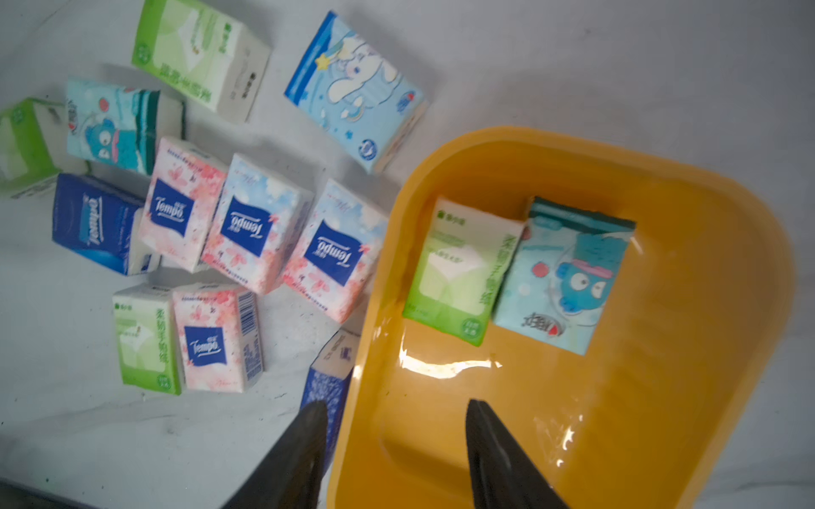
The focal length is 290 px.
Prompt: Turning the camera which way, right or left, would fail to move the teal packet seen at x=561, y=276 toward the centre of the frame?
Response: left

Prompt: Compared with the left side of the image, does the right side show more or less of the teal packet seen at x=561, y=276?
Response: more

